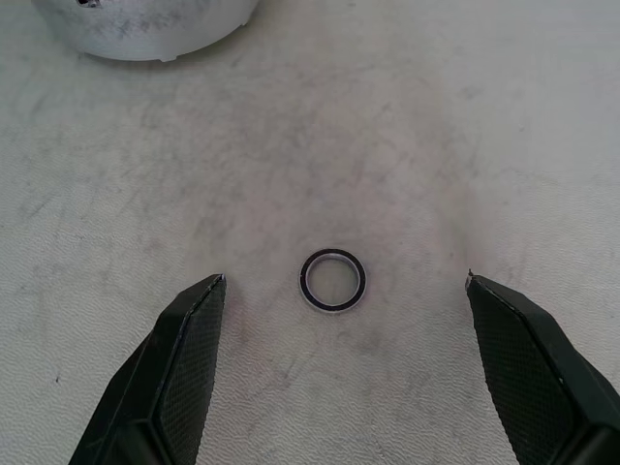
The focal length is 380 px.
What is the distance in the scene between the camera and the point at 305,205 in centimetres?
13.0

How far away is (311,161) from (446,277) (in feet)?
0.197

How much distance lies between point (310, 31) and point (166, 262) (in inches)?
4.53

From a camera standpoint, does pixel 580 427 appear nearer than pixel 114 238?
Yes

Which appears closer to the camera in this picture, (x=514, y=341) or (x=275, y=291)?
(x=514, y=341)

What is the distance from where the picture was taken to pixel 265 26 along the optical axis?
16.5cm

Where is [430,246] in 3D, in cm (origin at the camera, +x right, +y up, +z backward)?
(4.0, -0.5, -12.4)

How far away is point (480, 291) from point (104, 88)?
148 mm

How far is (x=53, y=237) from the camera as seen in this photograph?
12.1 cm

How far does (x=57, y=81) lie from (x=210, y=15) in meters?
0.065

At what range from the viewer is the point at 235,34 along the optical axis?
0.161 metres

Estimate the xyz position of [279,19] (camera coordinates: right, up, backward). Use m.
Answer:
(-0.011, 0.092, -0.167)

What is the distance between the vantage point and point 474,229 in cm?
12.6

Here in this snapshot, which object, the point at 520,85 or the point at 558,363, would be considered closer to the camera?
the point at 558,363

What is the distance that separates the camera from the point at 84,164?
0.434 feet

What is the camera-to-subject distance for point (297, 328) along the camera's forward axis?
4.42 inches

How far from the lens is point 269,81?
0.152 m
